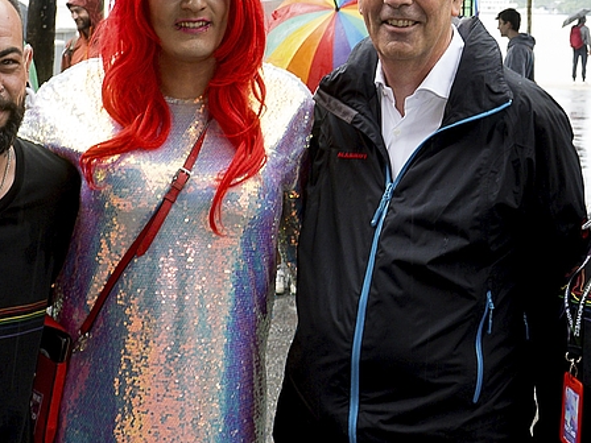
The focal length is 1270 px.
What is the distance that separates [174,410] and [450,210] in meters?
0.69

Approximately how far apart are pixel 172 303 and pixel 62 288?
0.77 feet

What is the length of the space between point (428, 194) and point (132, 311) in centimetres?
64

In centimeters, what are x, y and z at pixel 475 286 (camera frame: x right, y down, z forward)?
(36, 13, 252)

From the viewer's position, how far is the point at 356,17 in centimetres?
745

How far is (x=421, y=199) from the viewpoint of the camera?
252 cm

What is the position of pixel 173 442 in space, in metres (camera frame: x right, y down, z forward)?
(-0.25, 0.45, 2.62)

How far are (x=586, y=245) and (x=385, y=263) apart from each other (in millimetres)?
412

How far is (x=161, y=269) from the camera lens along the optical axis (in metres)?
2.58

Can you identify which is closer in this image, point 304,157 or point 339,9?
point 304,157

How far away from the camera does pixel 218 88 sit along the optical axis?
2664 millimetres

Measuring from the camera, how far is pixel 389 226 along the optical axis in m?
2.53

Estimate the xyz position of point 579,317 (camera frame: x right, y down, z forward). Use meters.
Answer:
(0.54, 0.18, 2.40)

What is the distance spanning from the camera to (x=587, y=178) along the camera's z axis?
1340 cm

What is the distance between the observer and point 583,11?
34.9 metres

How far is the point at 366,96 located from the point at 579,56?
33712 mm

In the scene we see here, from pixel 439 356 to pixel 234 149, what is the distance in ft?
1.97

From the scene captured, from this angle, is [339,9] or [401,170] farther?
[339,9]

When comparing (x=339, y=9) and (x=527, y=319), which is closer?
(x=527, y=319)

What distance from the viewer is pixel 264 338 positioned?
8.95 ft

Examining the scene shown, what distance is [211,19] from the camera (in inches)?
103
